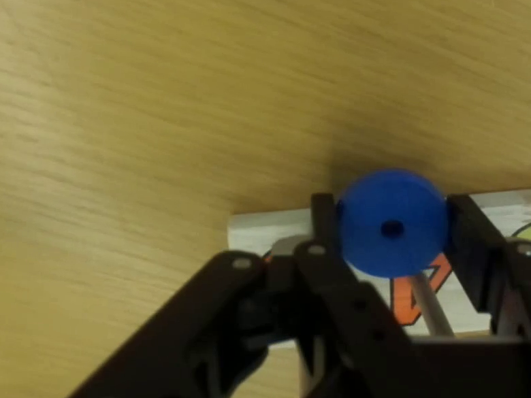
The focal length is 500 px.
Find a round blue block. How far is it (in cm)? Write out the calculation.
Position in the image: (394, 206)
Edge pixels: (386, 169), (400, 276)
Span in pixels = sqrt((400 - 386)**2 + (276 - 169)**2) = 108 px
True span ~ 3.6 cm
Depth = focal length * true span / span in pixels = 500 * 3.6 / 108 = 16.7 cm
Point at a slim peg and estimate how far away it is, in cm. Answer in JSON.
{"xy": [431, 308], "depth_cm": 15.6}
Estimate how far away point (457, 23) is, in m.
0.16
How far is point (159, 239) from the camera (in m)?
0.19
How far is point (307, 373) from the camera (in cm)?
11.5
